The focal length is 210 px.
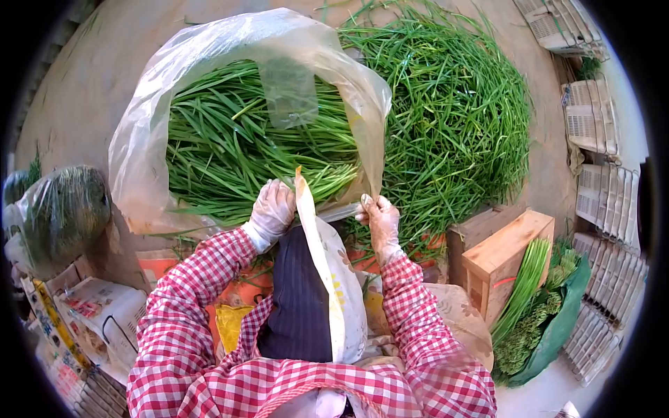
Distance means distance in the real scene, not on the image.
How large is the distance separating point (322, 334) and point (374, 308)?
31.5cm

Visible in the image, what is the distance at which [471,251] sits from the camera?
0.489m

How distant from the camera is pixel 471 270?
46.9 cm

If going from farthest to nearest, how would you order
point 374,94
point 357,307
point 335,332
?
1. point 374,94
2. point 357,307
3. point 335,332

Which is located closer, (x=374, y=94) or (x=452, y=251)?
(x=374, y=94)

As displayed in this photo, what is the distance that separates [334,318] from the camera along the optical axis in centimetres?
19.8

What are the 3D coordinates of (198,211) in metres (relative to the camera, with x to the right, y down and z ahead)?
(-0.272, -0.001, 0.389)

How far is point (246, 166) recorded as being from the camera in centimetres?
38.3

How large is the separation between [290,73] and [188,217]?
0.344 meters

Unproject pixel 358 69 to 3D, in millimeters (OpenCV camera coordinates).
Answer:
(58, -273, 342)

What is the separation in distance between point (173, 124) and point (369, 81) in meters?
0.419

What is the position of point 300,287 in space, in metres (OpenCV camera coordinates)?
(-0.035, 0.092, 0.247)

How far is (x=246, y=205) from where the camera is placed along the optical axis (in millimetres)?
406

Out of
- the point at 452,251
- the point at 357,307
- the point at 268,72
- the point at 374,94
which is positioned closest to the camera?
the point at 357,307

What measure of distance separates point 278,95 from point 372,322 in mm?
505

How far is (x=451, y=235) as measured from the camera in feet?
2.021

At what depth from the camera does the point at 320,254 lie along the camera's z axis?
227mm

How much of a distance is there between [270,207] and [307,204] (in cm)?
14.1

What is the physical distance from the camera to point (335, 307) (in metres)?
0.202

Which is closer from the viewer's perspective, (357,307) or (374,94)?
(357,307)

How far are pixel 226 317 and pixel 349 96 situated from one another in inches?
21.85

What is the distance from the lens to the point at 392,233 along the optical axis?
0.377 meters

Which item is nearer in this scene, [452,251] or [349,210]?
[349,210]
